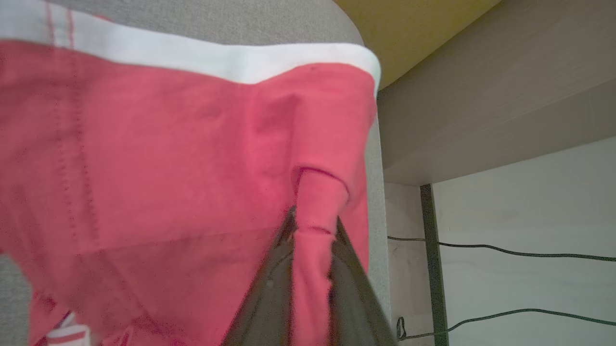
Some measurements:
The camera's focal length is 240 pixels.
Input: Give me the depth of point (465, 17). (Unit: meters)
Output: Maybe 0.356 m.
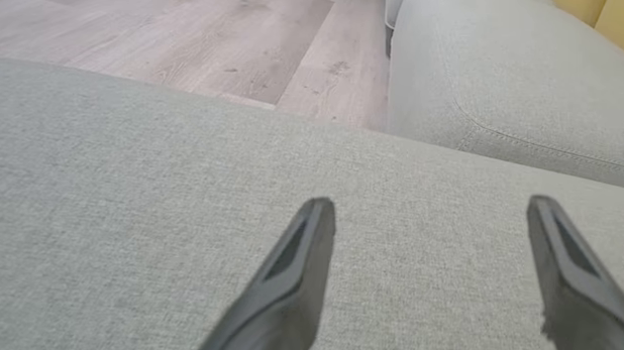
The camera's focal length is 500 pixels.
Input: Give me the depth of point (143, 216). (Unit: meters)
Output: Maybe 0.252 m.
